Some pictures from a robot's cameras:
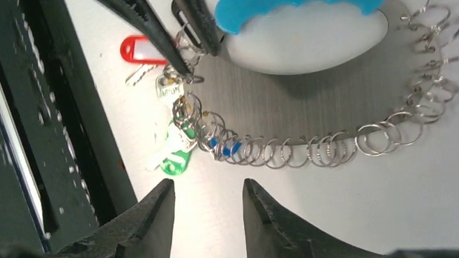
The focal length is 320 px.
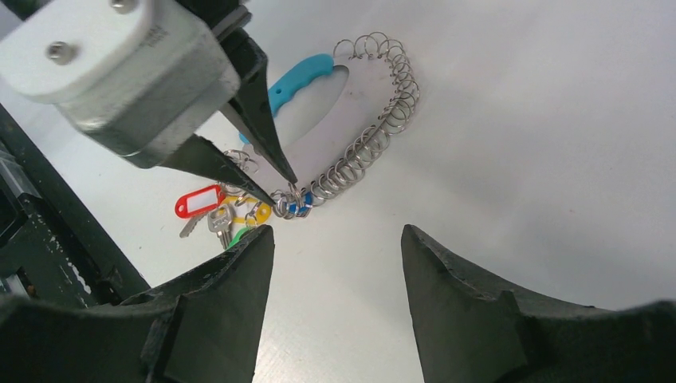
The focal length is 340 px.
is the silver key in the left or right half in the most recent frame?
left
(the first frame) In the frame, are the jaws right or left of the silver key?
right
